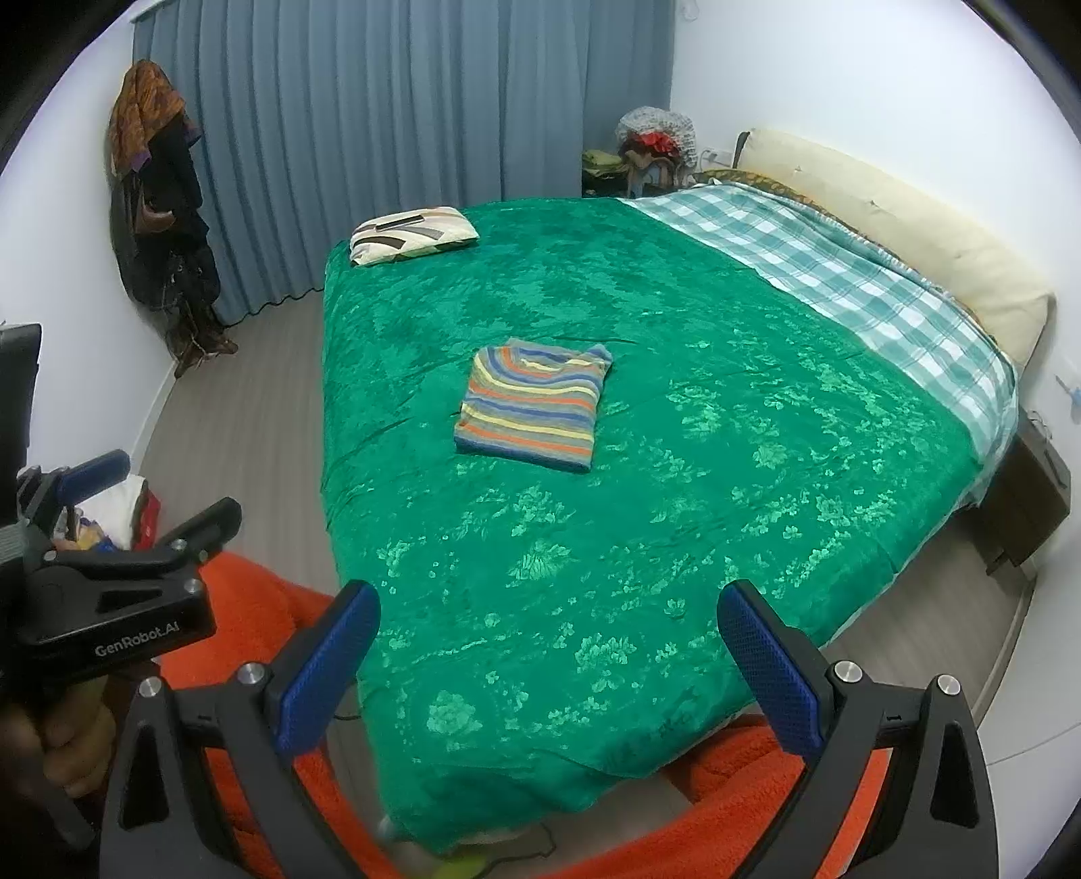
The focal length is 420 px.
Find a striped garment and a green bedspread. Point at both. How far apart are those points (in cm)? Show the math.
Striped garment: pixel (536, 406), depth ~ 61.1 cm
Green bedspread: pixel (642, 528), depth ~ 47.6 cm
Gap across the image ~ 20.5 cm
Depth gap = 61.1 - 47.6 = 13.5 cm
Distance = sqrt(gap across the image**2 + depth gap**2) = sqrt(20.5**2 + 13.5**2) = 24.5 cm
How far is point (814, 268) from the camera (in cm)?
110.5
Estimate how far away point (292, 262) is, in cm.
187.6
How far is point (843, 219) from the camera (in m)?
1.118
